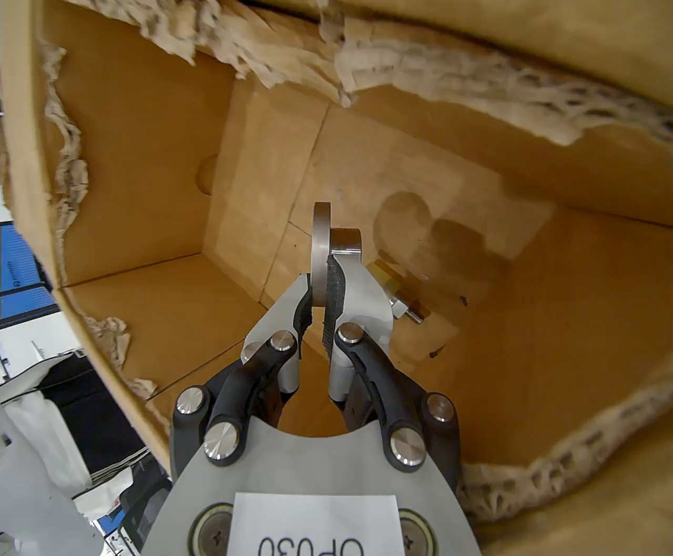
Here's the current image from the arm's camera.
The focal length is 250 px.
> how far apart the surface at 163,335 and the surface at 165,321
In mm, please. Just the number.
18
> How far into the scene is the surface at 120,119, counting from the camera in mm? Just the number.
189
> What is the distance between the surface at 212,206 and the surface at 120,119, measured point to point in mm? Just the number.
131
